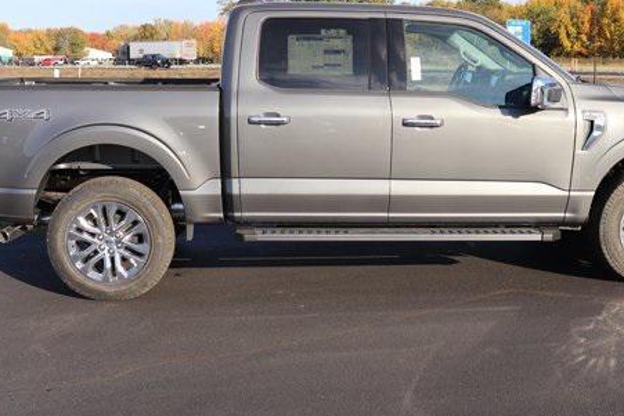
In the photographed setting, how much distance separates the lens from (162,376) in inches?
173

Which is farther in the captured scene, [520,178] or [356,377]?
[520,178]

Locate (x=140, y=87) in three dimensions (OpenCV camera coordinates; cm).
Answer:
(-119, -83, 557)

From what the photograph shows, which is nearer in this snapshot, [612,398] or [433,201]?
[612,398]

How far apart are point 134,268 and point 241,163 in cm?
108

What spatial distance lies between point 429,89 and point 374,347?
1.98 m

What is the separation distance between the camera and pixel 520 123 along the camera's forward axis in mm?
5606

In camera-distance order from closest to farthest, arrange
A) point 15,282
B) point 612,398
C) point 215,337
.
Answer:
point 612,398
point 215,337
point 15,282

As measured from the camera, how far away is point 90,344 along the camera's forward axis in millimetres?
4902

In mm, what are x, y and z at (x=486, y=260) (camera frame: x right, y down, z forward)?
(1468, 443, 6696)

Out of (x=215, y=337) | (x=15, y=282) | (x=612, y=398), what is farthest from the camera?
(x=15, y=282)

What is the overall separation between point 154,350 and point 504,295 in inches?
98.7

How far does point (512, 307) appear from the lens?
17.8 feet

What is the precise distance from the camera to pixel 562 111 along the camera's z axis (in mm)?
5619

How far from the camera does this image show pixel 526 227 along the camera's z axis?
19.4 ft

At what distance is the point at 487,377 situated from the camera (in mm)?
4275

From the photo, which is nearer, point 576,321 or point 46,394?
point 46,394

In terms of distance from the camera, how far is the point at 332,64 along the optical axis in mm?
5691

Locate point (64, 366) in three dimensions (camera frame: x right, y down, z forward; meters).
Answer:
(-1.39, 0.90, 4.56)

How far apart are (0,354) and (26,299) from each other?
1.09m

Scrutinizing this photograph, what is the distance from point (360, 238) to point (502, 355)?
4.78ft

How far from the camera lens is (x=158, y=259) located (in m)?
5.69

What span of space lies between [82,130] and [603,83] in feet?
12.8
